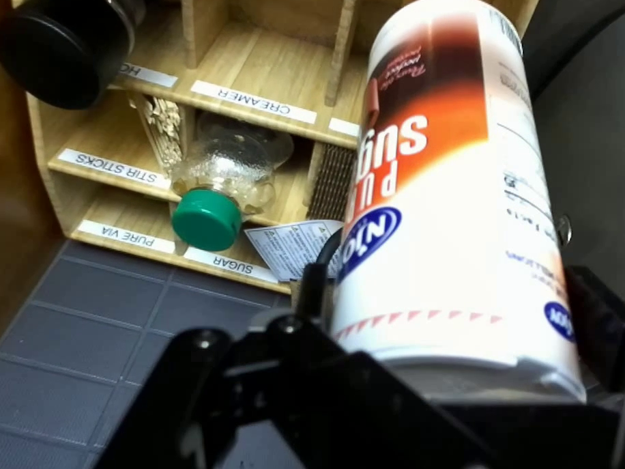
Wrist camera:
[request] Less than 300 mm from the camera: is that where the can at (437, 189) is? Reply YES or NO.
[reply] YES.
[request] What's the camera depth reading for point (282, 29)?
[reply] 393 mm.
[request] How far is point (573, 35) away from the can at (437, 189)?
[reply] 275 mm.
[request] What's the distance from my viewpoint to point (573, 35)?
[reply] 348 mm.
